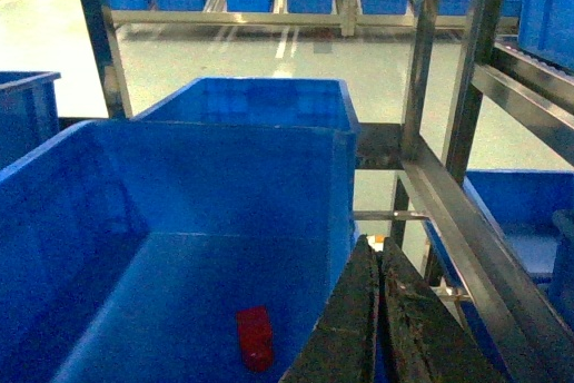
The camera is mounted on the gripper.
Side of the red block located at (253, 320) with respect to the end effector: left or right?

left

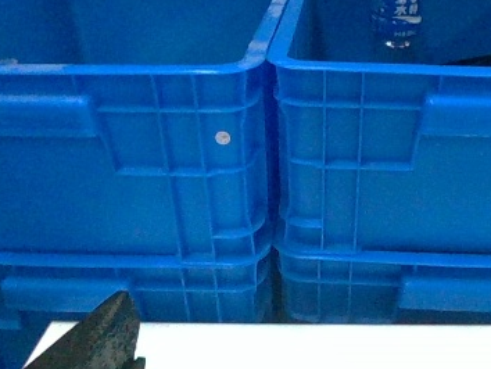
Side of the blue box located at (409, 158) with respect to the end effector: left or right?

right

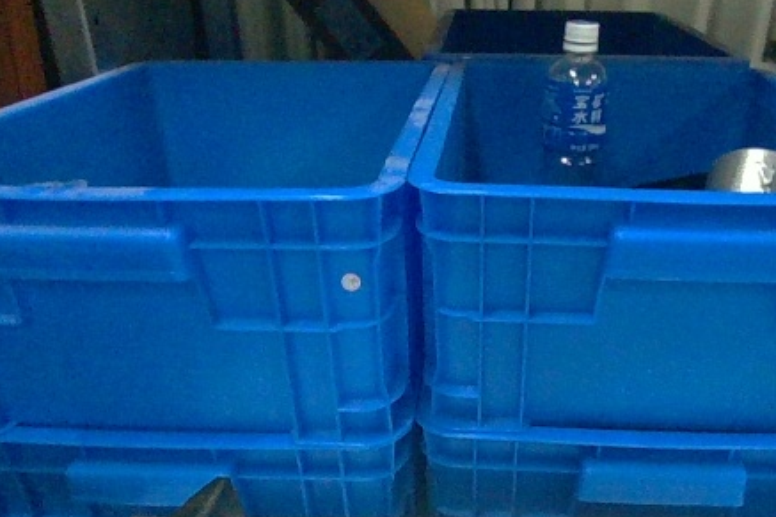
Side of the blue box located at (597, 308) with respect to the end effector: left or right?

right

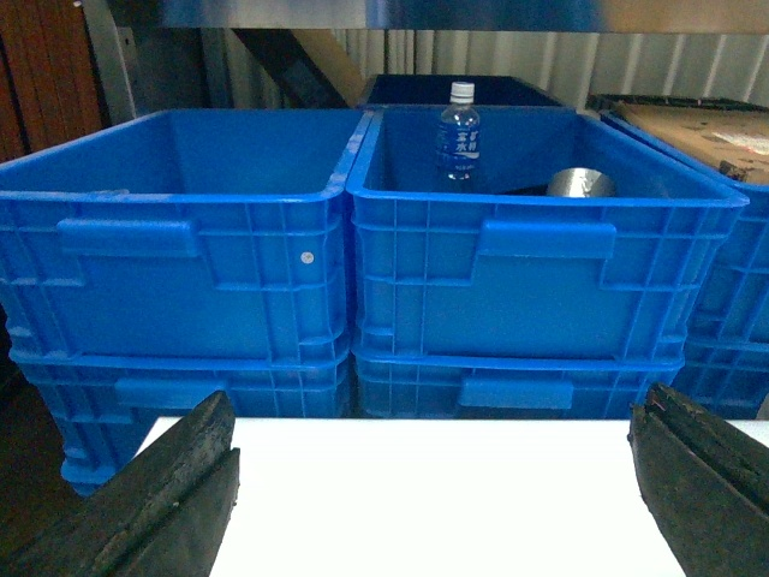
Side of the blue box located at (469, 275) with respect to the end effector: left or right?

right

